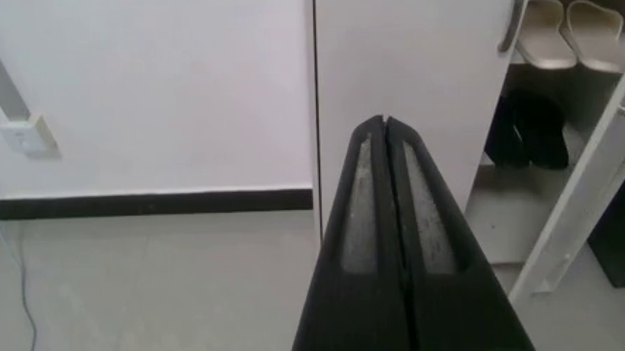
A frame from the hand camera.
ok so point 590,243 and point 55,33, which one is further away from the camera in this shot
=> point 590,243
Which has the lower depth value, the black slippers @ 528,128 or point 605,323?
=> black slippers @ 528,128
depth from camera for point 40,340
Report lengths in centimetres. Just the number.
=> 95.9
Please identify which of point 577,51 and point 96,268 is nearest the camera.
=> point 577,51
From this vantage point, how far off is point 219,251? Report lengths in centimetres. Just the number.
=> 106.9
